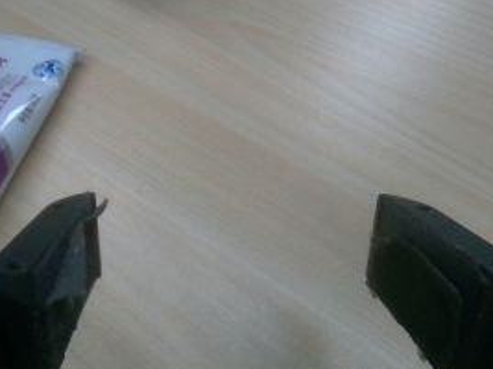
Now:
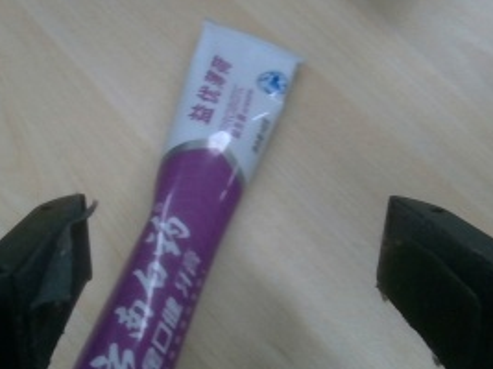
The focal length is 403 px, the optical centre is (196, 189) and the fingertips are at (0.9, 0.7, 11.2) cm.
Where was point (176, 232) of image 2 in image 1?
out of view
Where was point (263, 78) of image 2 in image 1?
[38, 66]
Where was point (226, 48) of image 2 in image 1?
[1, 48]
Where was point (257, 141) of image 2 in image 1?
[25, 113]
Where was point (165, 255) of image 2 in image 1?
out of view
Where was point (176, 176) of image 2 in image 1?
out of view
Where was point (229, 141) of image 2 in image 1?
out of view
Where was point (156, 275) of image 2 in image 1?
out of view
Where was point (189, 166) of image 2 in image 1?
out of view
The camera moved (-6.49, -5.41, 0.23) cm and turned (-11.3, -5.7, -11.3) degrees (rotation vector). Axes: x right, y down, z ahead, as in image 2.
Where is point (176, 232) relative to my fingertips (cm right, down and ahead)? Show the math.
In image 1: out of view, so can't triangulate
Estimated depth ≈ 12.6 cm
Right of the camera = (x − centre x) × depth / focal length = (176 − 196) × 12.6 / 403 = -0.6 cm
Down from the camera = (y − centre y) × depth / focal length = (232 − 189) × 12.6 / 403 = 1.3 cm
Offset = (right, down, depth) − fingertips = (-0.6, 1.3, 12.6) − (0.9, 0.7, 11.2) = (-1.5, 0.6, 1.4) cm
Is that point where the fingertips would close? maybe
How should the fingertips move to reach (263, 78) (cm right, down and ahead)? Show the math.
In image 1: (38, 66)
Lens distortion: small
With the camera's turn undone = (38, 66) rotated by (11.3, 5.7, 11.3) degrees = (107, -49)
Parallax in x = 107 − 263 = -156 px
Pixels from centre = 107 − 196 = -89 px
Depth = (focal length × move right − pixels from centre × move ahead) / parallax = (403 × (-6.49) − (-89) × 0.23) / (-156) = (-2615.47 − (-20.47)) / (-156) = -2595 / (-156) = 16.6 cm
Right of the camera = (x − centre x) × depth / focal length = (263 − 196) × 16.6 / 403 = 2.8 cm
Down from the camera = (y − centre y) × depth / focal length = (78 − 189) × 16.6 / 403 = -4.6 cm
Offset = (right, down, depth) − fingertips = (2.8, -4.6, 16.6) − (0.9, 0.7, 11.2) = (1.9, -5.3, 5.4) cm
Is that point where the fingertips would close? no
